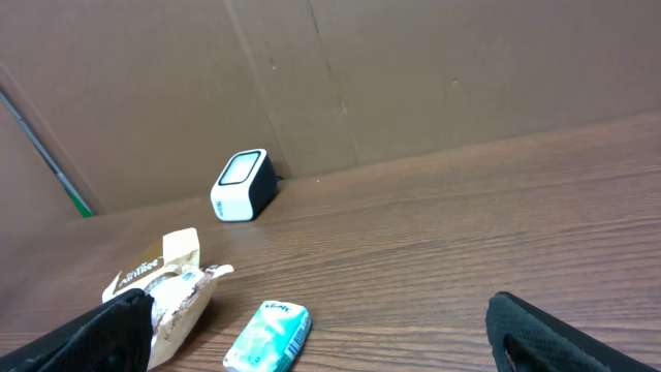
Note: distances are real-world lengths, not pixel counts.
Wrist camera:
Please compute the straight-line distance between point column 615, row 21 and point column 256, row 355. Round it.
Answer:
Roughly 24 inches
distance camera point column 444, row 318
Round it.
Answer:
Roughly 12 inches
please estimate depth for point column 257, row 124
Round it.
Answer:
Roughly 27 inches
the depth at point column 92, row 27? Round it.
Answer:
Roughly 27 inches
